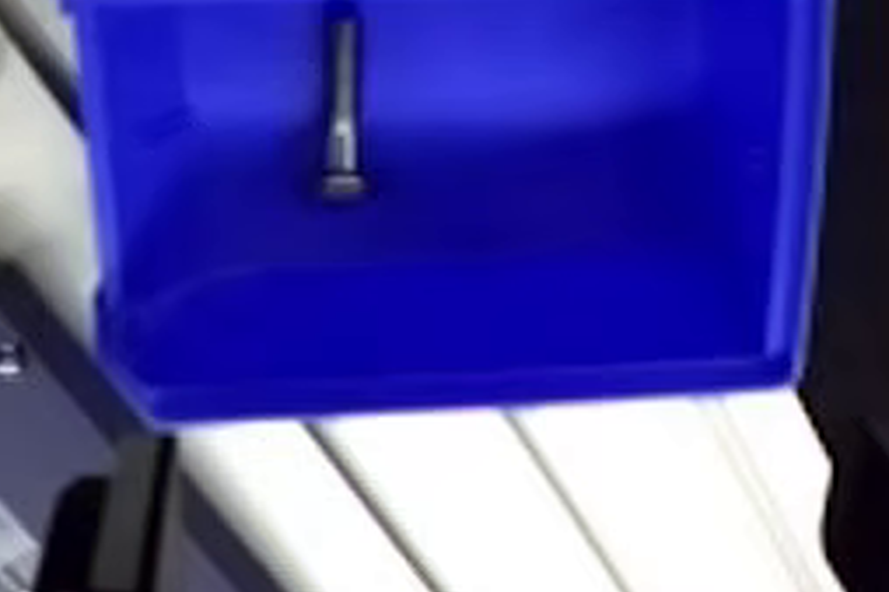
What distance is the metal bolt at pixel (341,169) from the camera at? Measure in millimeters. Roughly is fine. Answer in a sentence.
In this image, the depth of the metal bolt at pixel (341,169) is roughly 343 millimetres.

